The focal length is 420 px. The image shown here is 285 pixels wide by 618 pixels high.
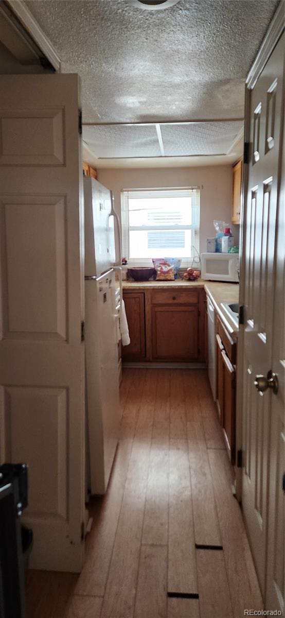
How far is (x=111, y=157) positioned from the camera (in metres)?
4.24

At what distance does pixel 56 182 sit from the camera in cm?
168

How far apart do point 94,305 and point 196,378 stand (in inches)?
92.2

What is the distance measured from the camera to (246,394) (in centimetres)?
202

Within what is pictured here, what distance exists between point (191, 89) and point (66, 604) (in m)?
2.45

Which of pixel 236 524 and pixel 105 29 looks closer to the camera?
pixel 105 29

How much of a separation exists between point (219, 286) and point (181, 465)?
212cm

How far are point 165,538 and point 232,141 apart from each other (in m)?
3.01

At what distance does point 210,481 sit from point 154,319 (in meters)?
2.20

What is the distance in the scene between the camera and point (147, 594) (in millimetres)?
1697

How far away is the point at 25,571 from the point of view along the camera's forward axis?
5.86 feet

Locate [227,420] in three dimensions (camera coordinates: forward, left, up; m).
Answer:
(2.57, -0.52, -0.68)

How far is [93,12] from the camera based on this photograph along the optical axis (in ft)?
4.72

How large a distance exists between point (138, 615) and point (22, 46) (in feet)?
7.17

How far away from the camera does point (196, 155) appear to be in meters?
4.17

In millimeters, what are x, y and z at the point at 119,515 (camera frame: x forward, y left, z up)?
(2191, 122, -1074)

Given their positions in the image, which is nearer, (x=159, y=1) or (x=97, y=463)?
(x=159, y=1)

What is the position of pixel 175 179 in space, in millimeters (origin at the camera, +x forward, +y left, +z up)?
(4898, -380, 1504)

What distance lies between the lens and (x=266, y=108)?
1610 mm

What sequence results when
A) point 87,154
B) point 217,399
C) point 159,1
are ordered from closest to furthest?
point 159,1 < point 217,399 < point 87,154

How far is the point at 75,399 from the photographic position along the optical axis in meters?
1.76

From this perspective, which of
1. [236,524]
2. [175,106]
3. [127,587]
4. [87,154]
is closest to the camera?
[127,587]

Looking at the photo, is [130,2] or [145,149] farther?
[145,149]
